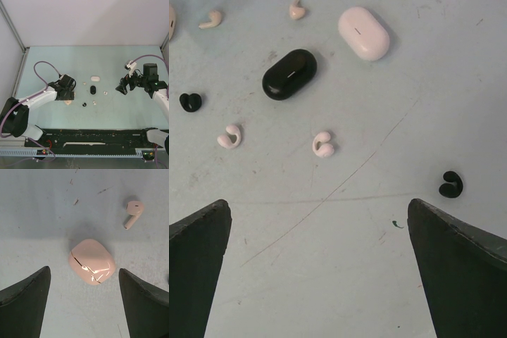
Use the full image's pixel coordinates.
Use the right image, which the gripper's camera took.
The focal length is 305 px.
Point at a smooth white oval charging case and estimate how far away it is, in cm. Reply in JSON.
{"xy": [363, 33], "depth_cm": 32.3}
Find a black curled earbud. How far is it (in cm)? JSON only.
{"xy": [451, 184], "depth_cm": 30.1}
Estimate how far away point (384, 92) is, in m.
0.33
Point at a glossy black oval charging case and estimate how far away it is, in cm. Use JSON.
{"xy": [289, 73], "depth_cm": 32.6}
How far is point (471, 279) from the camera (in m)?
0.09
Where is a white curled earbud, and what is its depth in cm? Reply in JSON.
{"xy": [324, 144], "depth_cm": 32.0}
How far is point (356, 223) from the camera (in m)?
0.31
